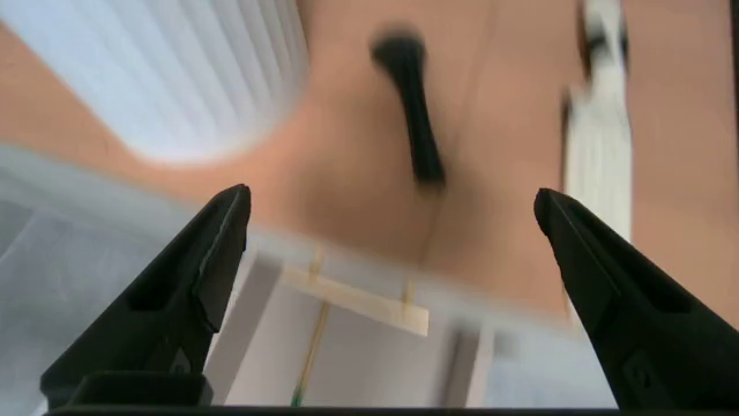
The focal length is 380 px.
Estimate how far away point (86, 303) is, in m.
1.031
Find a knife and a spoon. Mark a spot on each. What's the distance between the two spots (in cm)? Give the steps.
Knife: pixel (601, 127), depth ≈ 32.1 cm
Spoon: pixel (410, 104), depth ≈ 31.0 cm
Gap across the image ≈ 16.4 cm
Depth gap = 32.1 - 31.0 = 1.1 cm
Distance = sqrt(gap across the image^2 + depth gap^2) = sqrt(16.4^2 + 1.1^2) = 16.4 cm
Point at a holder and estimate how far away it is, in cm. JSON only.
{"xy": [196, 69], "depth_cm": 21.5}
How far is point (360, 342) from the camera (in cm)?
63.1
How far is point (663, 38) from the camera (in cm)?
39.5
